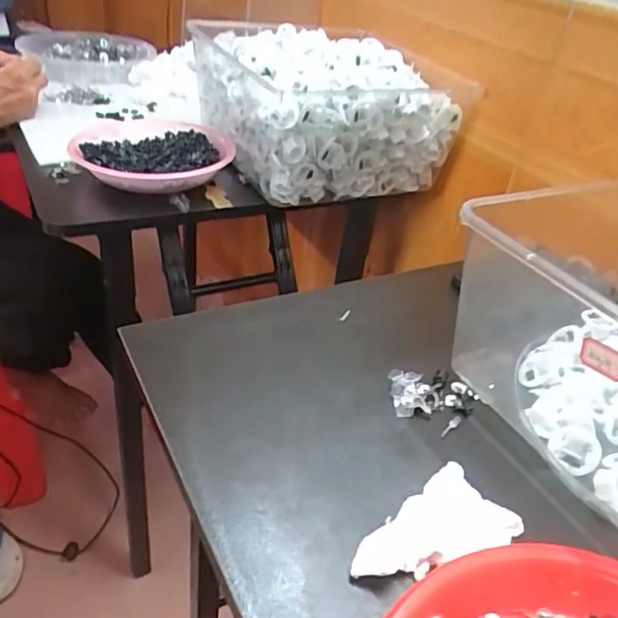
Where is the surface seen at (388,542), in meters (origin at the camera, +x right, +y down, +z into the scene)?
(0.044, 0.131, 0.322)

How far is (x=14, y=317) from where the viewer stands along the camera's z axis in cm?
90.1

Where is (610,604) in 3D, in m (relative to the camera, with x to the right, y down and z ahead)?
(0.162, 0.158, 0.306)

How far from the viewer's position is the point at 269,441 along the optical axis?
15.48 inches

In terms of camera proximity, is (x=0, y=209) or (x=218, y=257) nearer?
(x=0, y=209)

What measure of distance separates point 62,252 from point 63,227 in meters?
0.406

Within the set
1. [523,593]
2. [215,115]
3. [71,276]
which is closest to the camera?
[523,593]

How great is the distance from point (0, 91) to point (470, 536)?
0.754m

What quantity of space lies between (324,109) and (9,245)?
58.3 cm

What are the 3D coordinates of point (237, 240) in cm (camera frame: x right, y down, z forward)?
(-15.6, -15.0, 124.7)

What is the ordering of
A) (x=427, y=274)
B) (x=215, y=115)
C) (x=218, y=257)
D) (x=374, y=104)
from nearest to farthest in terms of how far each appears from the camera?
1. (x=427, y=274)
2. (x=374, y=104)
3. (x=215, y=115)
4. (x=218, y=257)

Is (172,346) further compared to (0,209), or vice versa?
(0,209)

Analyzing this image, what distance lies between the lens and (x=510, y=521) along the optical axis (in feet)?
1.158

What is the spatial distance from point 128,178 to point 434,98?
0.371 meters

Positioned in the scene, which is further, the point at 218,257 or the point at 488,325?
the point at 218,257

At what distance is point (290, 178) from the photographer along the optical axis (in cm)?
64.6

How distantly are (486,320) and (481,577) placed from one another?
9.34 inches

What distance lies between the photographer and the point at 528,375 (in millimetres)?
462

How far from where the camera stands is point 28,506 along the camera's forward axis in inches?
44.03

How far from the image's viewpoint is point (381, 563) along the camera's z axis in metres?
0.311

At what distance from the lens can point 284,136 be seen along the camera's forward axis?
0.613 m

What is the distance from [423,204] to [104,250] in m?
0.471

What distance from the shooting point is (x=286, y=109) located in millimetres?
586
